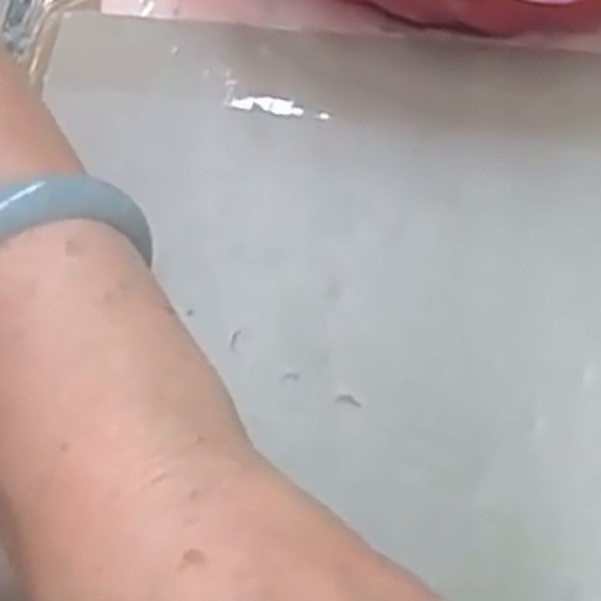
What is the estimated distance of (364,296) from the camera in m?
0.313

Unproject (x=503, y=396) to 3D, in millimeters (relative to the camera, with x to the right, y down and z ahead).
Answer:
(57, 26, 302)

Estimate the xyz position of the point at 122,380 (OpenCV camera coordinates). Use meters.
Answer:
(-0.034, 0.015, 0.199)

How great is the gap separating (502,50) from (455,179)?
52mm

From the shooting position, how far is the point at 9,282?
0.686ft

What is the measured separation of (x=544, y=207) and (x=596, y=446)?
0.248 ft

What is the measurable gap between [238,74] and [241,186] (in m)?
0.045

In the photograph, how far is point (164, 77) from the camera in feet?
1.126

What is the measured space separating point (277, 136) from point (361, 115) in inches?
1.14

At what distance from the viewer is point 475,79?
34.4 centimetres

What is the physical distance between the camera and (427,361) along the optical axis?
1.003 feet

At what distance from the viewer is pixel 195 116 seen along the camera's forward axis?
1.108 feet

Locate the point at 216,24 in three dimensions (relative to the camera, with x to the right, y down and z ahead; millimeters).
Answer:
(-29, -96, 352)

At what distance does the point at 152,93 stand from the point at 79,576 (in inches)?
7.93

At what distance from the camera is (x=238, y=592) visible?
168mm

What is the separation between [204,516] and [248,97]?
19.4 cm

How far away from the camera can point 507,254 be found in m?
0.321

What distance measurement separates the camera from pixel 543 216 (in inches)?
12.87
